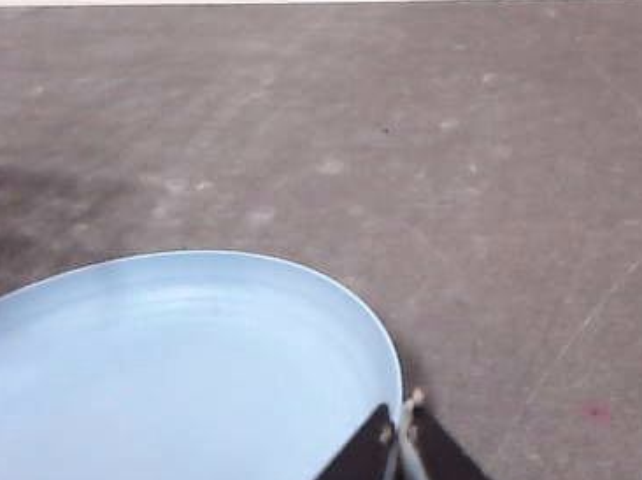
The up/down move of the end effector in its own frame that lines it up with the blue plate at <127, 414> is 9 cm down.
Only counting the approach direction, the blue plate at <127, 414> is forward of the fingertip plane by 15 cm.
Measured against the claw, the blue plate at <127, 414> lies left.
